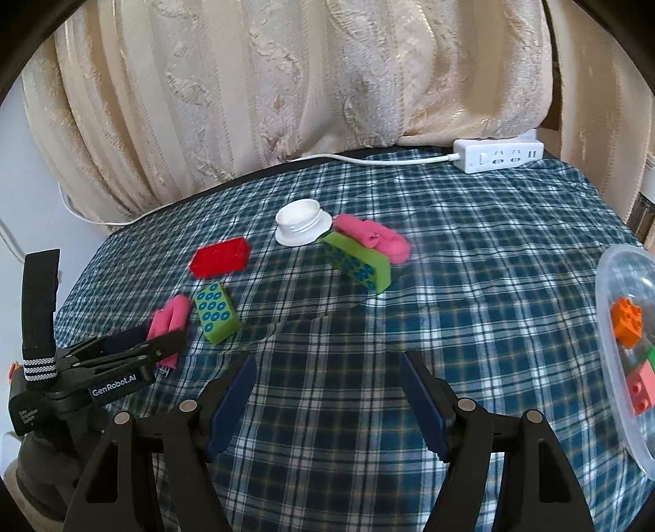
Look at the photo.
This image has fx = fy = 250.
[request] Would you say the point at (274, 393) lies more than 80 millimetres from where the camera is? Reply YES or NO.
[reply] YES
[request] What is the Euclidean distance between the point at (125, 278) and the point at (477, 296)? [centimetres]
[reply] Roughly 49.2 centimetres.
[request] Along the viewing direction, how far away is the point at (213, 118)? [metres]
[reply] Its depth is about 0.354 metres.
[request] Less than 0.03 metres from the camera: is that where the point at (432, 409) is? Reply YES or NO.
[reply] NO
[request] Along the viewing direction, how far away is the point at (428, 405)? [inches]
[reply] Approximately 3.0 inches.
